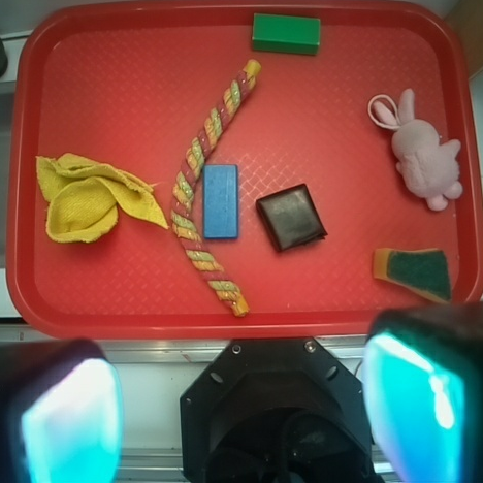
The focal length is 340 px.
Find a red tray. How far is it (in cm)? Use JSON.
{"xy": [121, 83], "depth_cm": 30.7}
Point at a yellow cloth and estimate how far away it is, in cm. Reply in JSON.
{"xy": [84, 189], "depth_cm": 27.2}
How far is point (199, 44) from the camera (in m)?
0.311
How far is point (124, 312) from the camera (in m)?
0.291
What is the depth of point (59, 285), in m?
0.291
